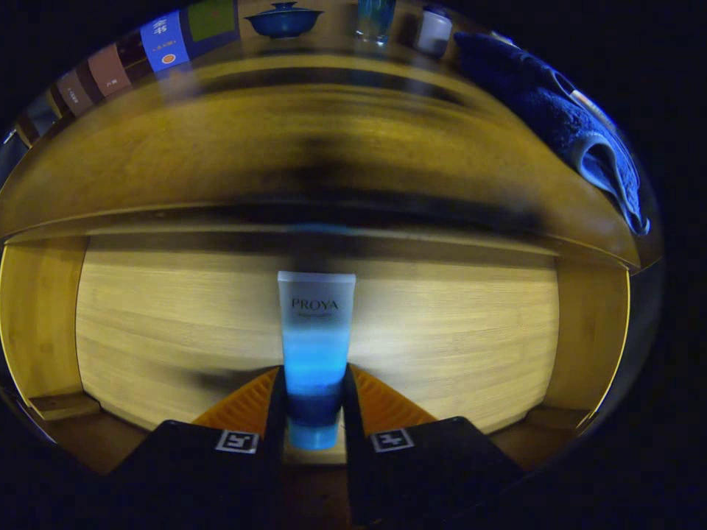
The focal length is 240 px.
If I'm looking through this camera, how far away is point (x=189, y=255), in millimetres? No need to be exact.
126

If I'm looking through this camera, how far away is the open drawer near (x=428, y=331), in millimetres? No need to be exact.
145

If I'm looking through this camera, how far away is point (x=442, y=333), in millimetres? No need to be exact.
147

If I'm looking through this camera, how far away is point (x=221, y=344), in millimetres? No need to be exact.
125

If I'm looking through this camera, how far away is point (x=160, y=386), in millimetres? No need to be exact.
111

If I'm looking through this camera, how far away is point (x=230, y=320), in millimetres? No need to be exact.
128

